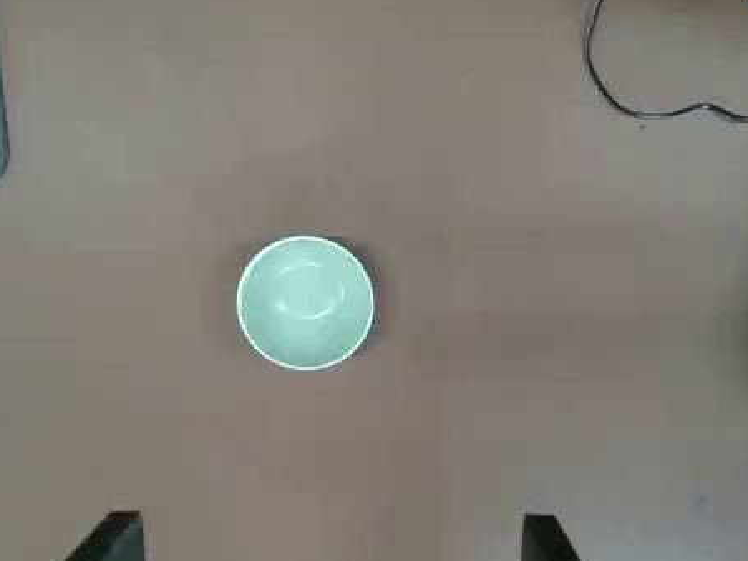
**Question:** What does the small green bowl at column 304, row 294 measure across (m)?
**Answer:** Around 0.122 m, I'd say.

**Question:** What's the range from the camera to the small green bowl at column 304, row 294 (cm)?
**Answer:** Estimated at 59.8 cm.

